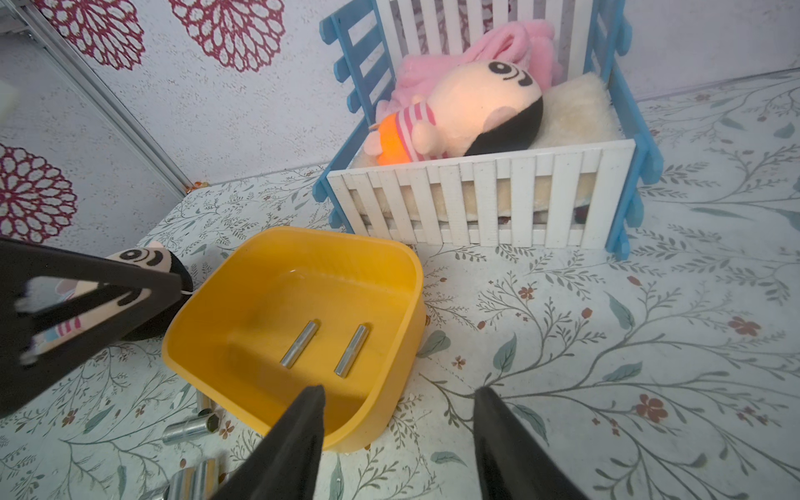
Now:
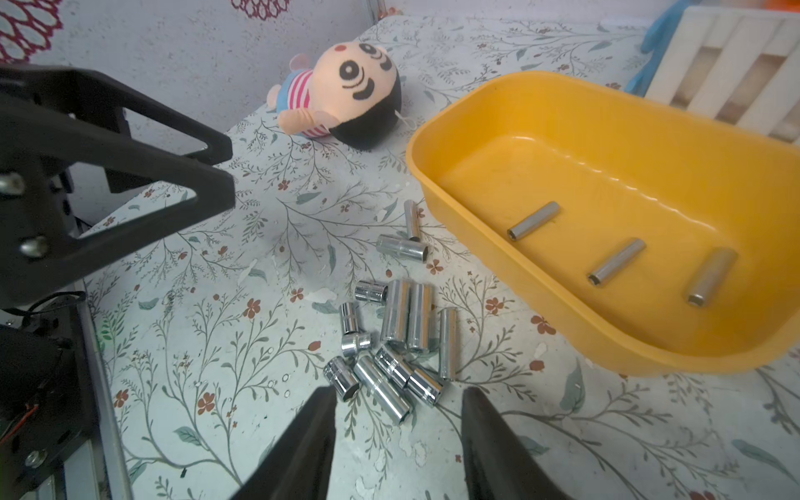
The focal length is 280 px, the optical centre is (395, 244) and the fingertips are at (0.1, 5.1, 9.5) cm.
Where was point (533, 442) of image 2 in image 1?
out of view
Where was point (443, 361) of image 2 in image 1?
out of view
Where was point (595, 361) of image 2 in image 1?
[346, 449]
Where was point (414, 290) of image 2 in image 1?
[198, 472]
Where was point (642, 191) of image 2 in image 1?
[366, 283]
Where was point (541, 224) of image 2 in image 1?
[307, 342]
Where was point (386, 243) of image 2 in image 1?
[171, 434]
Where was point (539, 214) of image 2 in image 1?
[302, 336]
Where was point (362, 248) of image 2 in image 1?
[157, 449]
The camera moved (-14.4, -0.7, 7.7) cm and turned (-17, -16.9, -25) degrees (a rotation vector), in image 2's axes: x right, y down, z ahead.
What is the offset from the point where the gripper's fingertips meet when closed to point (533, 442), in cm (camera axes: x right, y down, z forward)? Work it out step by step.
In image 1: out of view, so can't triangulate
Depth by eye ≈ 17.1 cm
Right of the camera ≈ 8.4 cm
Down from the camera ≈ 11.3 cm
From the fingertips = (right, down, depth) − fingertips = (8.4, 11.3, 17.1) − (0.1, 5.1, 9.5) = (8.3, 6.2, 7.6) cm
Between the fingers? no
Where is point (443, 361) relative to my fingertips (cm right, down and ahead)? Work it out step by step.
In image 1: out of view, so can't triangulate
Depth by eye ≈ 20.0 cm
Right of the camera ≈ 3.4 cm
Down from the camera ≈ 7.8 cm
From the fingertips = (right, down, depth) − fingertips = (3.4, 7.8, 20.0) − (0.1, 5.1, 9.5) = (3.3, 2.7, 10.5) cm
Between the fingers? no
